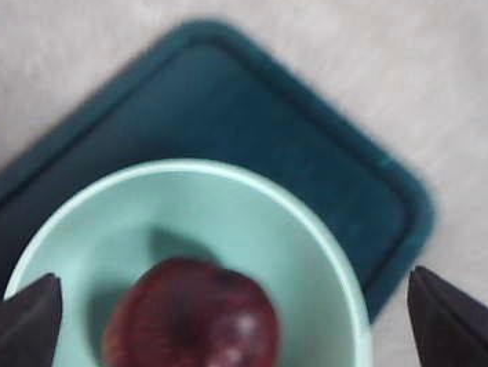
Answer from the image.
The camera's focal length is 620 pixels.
Input: What advance is still needed to bring the fingertips level with the plum near column 189, row 348?
Output: about 6.3 cm
Input: As viewed from the wrist camera, by how much is the plum near column 189, row 348 above or below the gripper's line?
Output: down by 6.6 cm
Input: What's the left-right and up-down distance between where the gripper is pointing and the bowl near column 324, row 359?
Output: right by 3.1 cm, down by 8.5 cm
